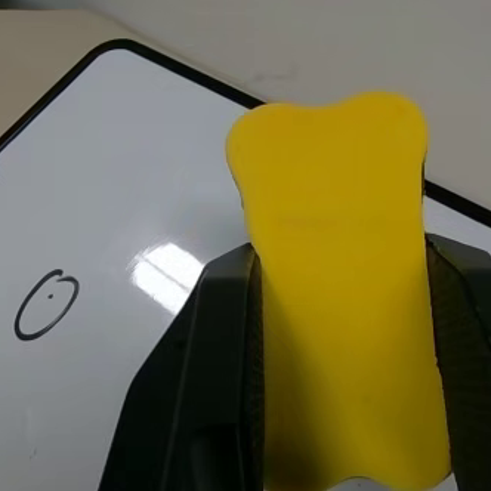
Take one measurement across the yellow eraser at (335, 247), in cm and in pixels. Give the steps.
Real span ≈ 6.2 cm
Edge pixels: (323, 105), (357, 478)
Span in the image = √((357 − 323)² + (478 − 105)²) = 375 px
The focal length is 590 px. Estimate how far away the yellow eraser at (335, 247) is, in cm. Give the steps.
Distance from the camera = focal length × real span / span in the image = 590 × 6.2 / 375 = 9.8 cm
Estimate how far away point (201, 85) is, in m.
0.201
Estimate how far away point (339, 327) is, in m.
0.091
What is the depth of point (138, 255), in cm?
17.3
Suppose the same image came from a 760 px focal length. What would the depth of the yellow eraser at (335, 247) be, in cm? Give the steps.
Distance from the camera = focal length × real span / span in the image = 760 × 6.2 / 375 = 12.6 cm
